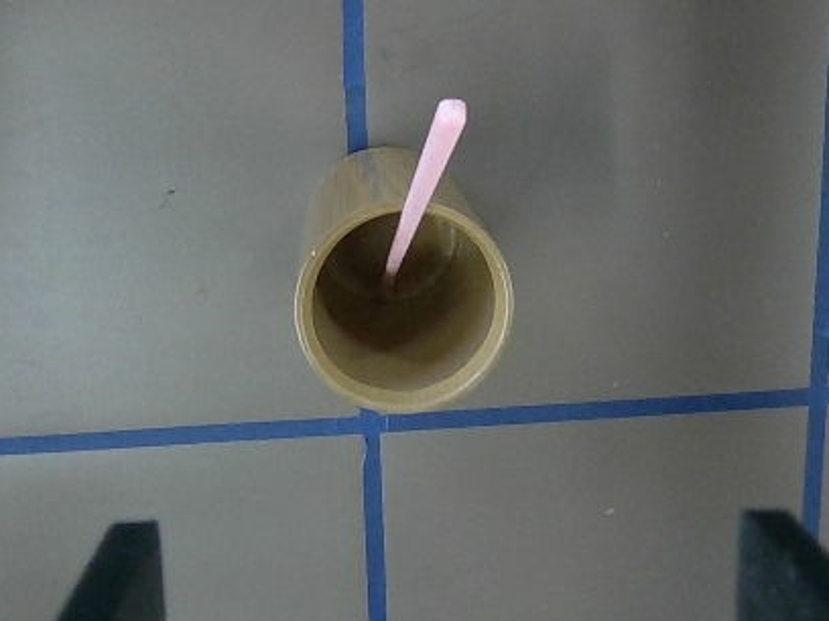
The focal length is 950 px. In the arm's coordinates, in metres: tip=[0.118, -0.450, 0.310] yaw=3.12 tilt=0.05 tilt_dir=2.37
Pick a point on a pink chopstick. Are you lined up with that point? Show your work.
Pink chopstick: pixel (423, 191)
Spot straight below the gripper: (379, 226)
Offset right in the image ≈ 0.010 m
Offset up in the image ≈ 0.036 m
Image right, in the arm's axes = (cos(yaw), sin(yaw)) = (cos(3.12), sin(3.12)) = (-1.000, 0.022)
Image up, in the arm's axes = (-sin(yaw), cos(yaw)) = (-0.022, -1.000)
Move = offset right × image right + offset up × image up = 0.010 × (-1.000, 0.022) + 0.036 × (-0.022, -1.000) = (-0.011, -0.036) m
New position = tip + move = (0.118, -0.450) + (-0.011, -0.036) = (0.107, -0.486) m
Length of the move = √((-0.011)² + (-0.036)²) = 0.038 m
Lined up (within 0.02 m)? 0.038 ≥ 0.02, so no
